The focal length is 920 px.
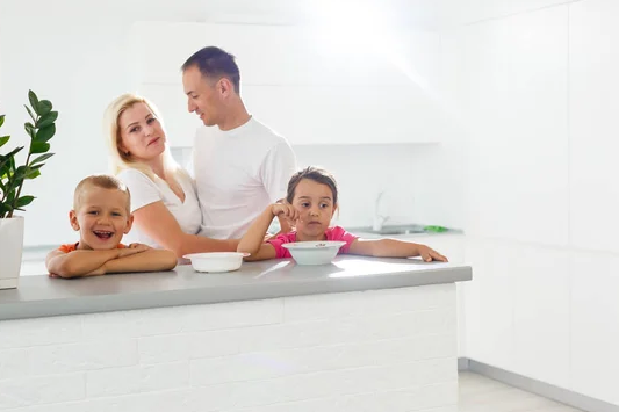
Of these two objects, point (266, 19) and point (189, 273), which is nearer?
point (189, 273)

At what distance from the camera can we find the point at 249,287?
7.63 ft

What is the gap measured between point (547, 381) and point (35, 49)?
11.0 ft

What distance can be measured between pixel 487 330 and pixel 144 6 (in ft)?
9.04

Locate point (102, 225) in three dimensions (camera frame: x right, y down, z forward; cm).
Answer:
(-58, 6, 256)

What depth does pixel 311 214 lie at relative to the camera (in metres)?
2.98

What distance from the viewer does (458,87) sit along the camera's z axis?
5.64 meters

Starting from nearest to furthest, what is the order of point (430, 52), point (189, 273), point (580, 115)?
point (189, 273)
point (580, 115)
point (430, 52)

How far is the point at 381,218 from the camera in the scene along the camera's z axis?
5981 mm

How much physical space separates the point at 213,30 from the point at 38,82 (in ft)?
3.34

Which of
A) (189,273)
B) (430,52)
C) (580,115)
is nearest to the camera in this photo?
(189,273)

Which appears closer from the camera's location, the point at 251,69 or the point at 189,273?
the point at 189,273

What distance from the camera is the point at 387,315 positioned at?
2522 mm

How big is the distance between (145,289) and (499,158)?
343 centimetres

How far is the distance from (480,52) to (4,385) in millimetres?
3954

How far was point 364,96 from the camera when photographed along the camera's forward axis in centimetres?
551

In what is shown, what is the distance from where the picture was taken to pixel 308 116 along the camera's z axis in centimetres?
535

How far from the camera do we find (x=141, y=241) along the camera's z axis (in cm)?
334

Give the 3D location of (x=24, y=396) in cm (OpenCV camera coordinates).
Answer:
(-66, 44, 214)

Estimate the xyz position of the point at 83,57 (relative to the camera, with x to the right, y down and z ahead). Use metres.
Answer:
(-1.28, -0.84, 5.19)

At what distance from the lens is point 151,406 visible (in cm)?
226

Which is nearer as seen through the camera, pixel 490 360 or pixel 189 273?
pixel 189 273

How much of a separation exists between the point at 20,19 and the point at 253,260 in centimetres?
291
